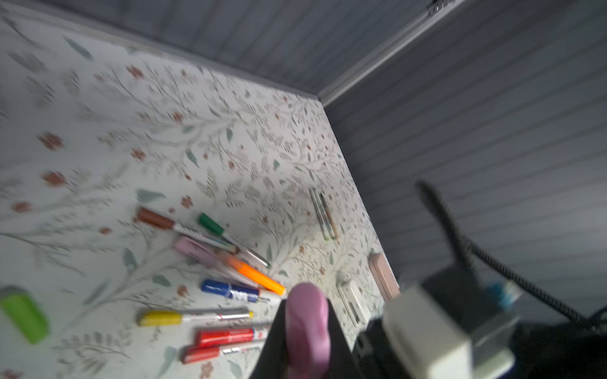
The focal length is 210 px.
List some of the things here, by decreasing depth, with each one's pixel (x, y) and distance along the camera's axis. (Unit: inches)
orange marker: [228, 259]; 12.3 in
green marker: [204, 219]; 12.1 in
bright green object: [205, 220]; 12.1 in
blue marker: [228, 290]; 11.5 in
pink eraser: [192, 248]; 11.0 in
brown marker: [150, 217]; 10.1 in
red marker: [204, 339]; 10.0 in
red marker: [195, 354]; 9.6 in
yellow marker: [154, 318]; 9.0 in

